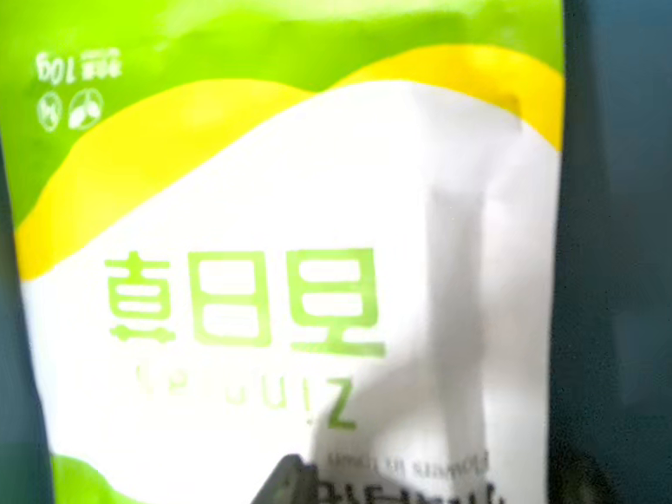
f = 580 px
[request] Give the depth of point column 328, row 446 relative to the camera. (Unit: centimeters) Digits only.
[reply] 10.0
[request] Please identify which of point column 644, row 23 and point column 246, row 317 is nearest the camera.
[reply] point column 644, row 23
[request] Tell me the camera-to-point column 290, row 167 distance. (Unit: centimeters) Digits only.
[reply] 9.5
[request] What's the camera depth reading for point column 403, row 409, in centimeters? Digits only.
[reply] 9.2
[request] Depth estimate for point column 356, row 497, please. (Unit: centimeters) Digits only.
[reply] 9.9
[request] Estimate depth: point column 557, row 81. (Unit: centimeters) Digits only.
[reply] 7.9
